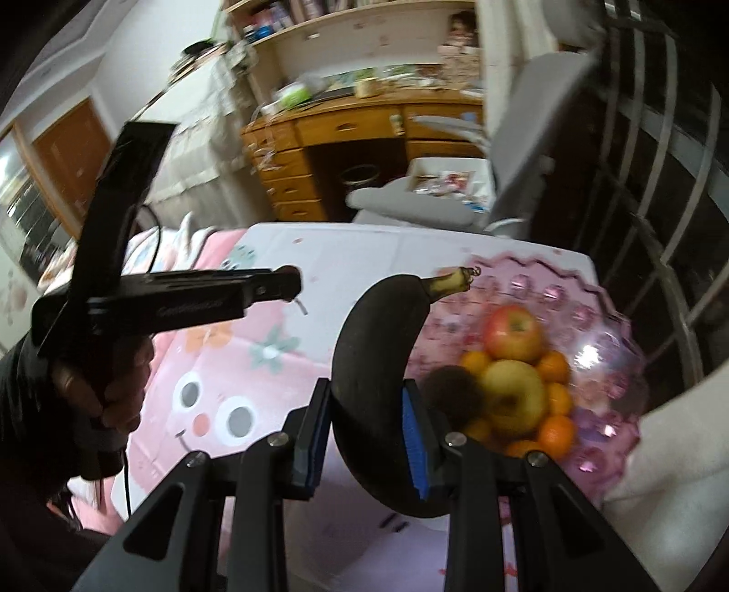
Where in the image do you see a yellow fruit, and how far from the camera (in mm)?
(515,396), 203 mm

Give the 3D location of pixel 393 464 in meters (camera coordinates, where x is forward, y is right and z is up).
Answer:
(0.097, 0.011, -0.059)

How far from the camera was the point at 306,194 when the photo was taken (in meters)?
1.357

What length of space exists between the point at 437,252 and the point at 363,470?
35.7 cm

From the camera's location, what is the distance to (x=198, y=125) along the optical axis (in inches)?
42.73

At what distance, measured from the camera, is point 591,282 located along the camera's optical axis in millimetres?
316

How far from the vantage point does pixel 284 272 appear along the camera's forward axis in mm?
186

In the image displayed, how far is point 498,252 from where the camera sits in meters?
0.380

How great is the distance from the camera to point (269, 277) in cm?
17.7

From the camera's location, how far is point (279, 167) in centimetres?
124.2

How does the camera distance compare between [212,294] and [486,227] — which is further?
[486,227]

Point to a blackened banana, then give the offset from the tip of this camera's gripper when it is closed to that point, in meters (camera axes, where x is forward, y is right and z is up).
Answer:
(373,364), offset (-0.016, 0.002, 0.016)

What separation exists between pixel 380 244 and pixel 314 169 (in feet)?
3.472

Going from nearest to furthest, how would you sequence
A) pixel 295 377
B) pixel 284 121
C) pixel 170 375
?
pixel 295 377 → pixel 170 375 → pixel 284 121

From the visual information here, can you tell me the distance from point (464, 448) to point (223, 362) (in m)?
0.382

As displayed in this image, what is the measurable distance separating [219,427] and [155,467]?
0.152 metres

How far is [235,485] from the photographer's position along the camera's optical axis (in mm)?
61

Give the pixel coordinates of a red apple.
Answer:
(512, 332)

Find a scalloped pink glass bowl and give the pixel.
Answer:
(605,319)

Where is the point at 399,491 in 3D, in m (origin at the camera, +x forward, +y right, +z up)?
(0.098, 0.014, -0.074)

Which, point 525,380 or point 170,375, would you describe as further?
point 170,375
